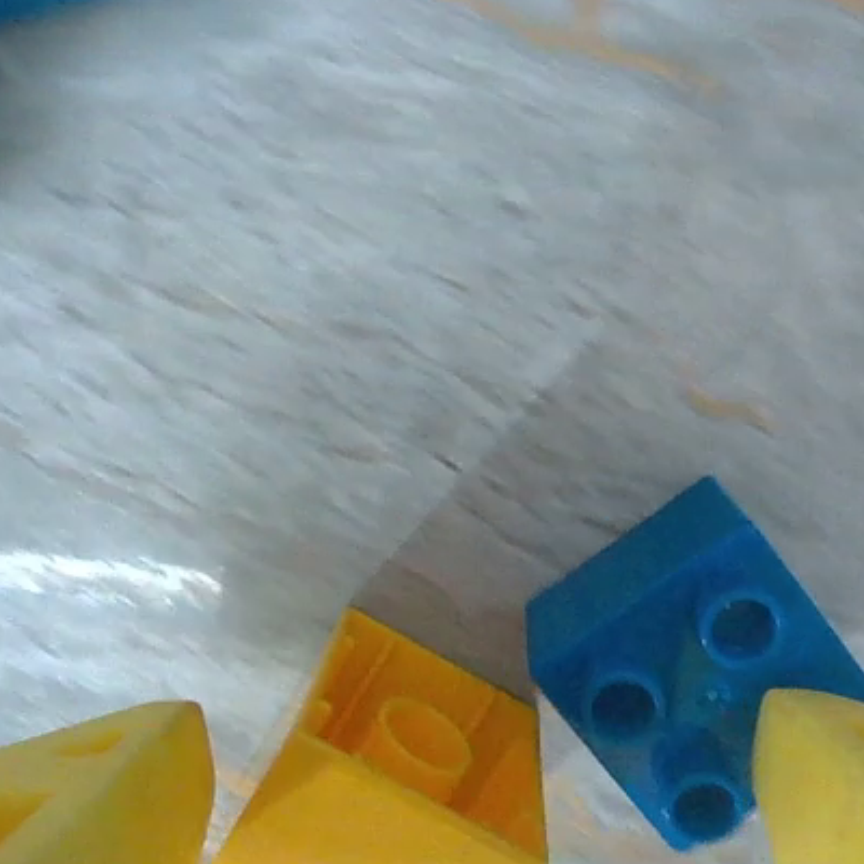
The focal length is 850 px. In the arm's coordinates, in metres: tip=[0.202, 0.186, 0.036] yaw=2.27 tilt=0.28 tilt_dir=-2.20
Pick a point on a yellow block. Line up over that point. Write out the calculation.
Yellow block: pixel (407, 785)
Where the gripper would land: (494, 639)
Error right in the image ≈ -0.008 m
Error up in the image ≈ -0.005 m
Image right, in the arm's axes = (cos(yaw), sin(yaw)) = (cos(2.27), sin(2.27)) = (-0.644, 0.765)
Image up, in the arm's axes = (-sin(yaw), cos(yaw)) = (-0.765, -0.644)
Move = error right * image right + error up * image up = -0.008 * (-0.644, 0.765) + (-0.005) * (-0.765, -0.644) = (0.009, -0.003) m
Goal = tip + move = (0.202, 0.186) + (0.009, -0.003) = (0.211, 0.183) m
Length of the move = sqrt(0.009^2 + (-0.003)^2) = 0.009 m
Lined up before moving (within 0.02 m)? 0.009 < 0.02, so yes
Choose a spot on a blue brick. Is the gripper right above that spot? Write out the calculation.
Blue brick: pixel (698, 687)
Where the gripper would land: (494, 639)
Error right in the image ≈ 0.025 m
Error up in the image ≈ 0.003 m
Image right, in the arm's axes = (cos(yaw), sin(yaw)) = (cos(2.27), sin(2.27)) = (-0.644, 0.765)
Image up, in the arm's axes = (-sin(yaw), cos(yaw)) = (-0.765, -0.644)
Move = error right * image right + error up * image up = 0.025 * (-0.644, 0.765) + 0.003 * (-0.765, -0.644) = (-0.018, 0.017) m
Goal = tip + move = (0.202, 0.186) + (-0.018, 0.017) = (0.184, 0.203) m
Length of the move = sqrt((-0.018)^2 + 0.017^2) = 0.025 m
Lined up (within 0.02 m)? 0.025 >= 0.02, so no
